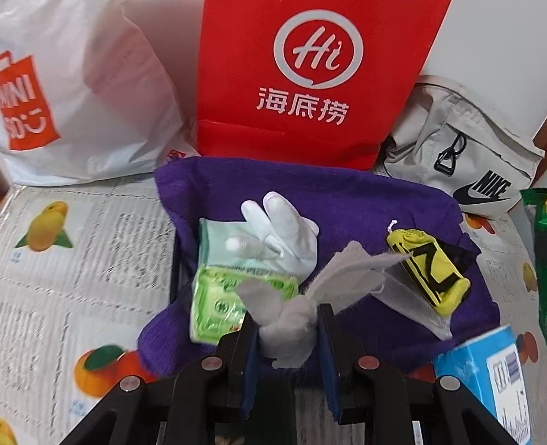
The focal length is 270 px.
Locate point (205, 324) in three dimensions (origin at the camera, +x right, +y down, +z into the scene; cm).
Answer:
(-4.5, 6.6, 16.6)

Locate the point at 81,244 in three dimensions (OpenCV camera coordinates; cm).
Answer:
(-18.9, 1.7, 21.7)

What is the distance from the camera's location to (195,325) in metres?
0.17

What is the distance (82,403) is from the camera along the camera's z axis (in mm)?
134

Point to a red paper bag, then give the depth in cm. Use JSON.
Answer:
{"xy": [315, 55], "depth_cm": 22.2}

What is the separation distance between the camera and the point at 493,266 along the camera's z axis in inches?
12.54

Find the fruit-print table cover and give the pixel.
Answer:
[50, 289]

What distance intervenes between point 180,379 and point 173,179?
7.99 inches

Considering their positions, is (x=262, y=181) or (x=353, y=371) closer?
(x=353, y=371)

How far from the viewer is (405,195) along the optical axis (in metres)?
0.32

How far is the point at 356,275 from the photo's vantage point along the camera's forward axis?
14.0cm

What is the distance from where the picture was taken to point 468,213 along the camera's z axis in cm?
38.2

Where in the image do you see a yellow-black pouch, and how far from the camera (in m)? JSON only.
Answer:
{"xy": [430, 271], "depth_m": 0.248}

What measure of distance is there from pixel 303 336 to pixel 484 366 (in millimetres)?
188

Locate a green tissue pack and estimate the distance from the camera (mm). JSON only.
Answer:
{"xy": [222, 297], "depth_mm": 172}

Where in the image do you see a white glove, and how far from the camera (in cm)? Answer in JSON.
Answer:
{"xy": [279, 232], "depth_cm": 20.9}

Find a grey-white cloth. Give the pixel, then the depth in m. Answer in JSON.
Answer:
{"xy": [293, 325], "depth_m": 0.103}

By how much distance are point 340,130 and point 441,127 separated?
15.1 centimetres

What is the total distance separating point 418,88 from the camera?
0.29 m

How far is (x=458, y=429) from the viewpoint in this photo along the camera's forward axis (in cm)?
4.0

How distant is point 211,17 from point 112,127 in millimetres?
134

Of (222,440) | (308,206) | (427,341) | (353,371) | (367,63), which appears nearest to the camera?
(353,371)

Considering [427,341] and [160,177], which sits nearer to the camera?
[427,341]
